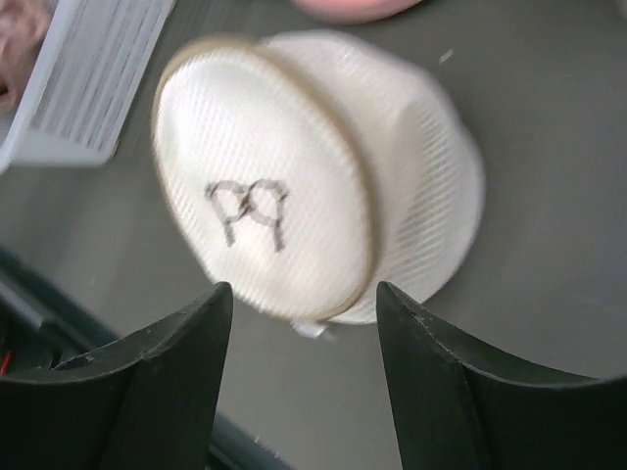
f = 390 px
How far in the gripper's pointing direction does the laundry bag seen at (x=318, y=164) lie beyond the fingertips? Along the gripper's pointing direction, the laundry bag seen at (x=318, y=164) lies ahead of the fingertips by 2.2 inches.
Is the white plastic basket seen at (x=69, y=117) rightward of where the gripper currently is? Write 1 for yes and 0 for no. 0
